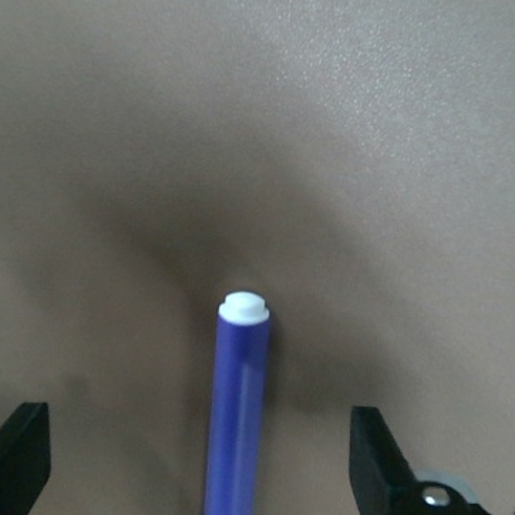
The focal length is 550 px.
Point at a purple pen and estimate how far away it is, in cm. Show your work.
Location: (239, 421)
Edges: (209, 419), (260, 422)
Span in pixels = √((260 - 209)² + (422 - 419)²) = 51 px
Actual span ≈ 1.5 cm
Depth = focal length · actual span / span in pixels = 550 · 1.5 / 51 = 16.2 cm
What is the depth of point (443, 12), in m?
0.149
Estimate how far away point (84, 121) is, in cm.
16.2
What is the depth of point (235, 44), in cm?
15.5
